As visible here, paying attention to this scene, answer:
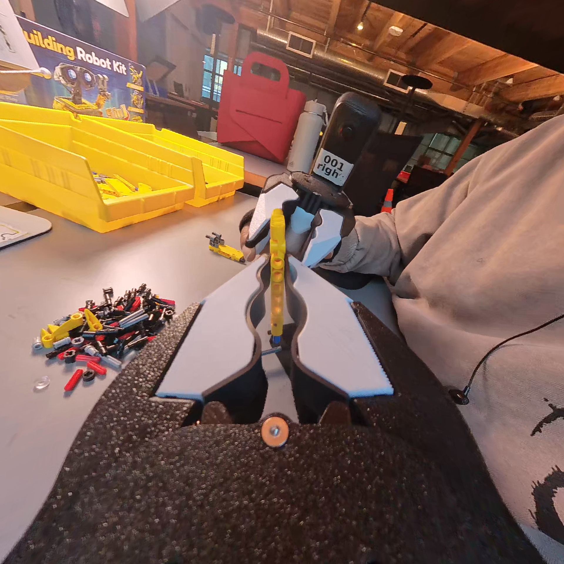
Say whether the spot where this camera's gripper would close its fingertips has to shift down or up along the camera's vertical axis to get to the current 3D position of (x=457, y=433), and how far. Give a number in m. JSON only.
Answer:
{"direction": "down", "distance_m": 0.050}

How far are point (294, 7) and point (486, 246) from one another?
23.599 ft

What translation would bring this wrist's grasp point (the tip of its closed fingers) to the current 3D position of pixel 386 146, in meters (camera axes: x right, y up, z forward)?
(0.515, 0.655, 1.014)

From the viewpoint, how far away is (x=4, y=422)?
146mm

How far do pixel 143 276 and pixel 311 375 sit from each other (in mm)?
288

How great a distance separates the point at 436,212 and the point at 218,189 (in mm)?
435

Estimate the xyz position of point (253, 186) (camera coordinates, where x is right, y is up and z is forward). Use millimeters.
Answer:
(-92, 303, 749)

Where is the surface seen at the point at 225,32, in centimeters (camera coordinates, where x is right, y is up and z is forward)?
(-89.9, 396.3, 376.2)

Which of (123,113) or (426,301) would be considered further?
(123,113)

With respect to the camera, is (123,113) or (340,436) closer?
(340,436)

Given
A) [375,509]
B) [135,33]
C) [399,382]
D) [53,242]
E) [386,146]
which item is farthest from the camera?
[386,146]

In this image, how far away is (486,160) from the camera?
0.991 feet

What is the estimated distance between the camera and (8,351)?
0.588 feet

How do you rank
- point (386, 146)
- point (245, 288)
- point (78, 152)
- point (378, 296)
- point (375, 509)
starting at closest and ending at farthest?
1. point (375, 509)
2. point (245, 288)
3. point (378, 296)
4. point (78, 152)
5. point (386, 146)

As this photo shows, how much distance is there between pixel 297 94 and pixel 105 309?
41.39 inches

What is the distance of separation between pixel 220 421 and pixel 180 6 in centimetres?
141.3

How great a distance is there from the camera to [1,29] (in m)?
0.247

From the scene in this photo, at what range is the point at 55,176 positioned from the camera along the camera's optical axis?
0.304 metres

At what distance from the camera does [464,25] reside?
281.7 cm

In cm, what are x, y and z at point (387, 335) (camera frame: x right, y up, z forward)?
(3.6, -1.8, 8.2)

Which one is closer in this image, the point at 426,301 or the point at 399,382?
the point at 399,382

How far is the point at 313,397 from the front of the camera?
0.073 meters

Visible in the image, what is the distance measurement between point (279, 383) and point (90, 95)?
690mm

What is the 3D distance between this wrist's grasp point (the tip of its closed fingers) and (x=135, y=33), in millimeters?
747

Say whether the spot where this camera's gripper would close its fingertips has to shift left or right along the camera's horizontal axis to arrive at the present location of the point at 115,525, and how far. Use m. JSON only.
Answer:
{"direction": "left", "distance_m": 0.028}

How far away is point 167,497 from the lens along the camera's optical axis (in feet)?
0.140

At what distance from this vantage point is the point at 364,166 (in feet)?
4.066
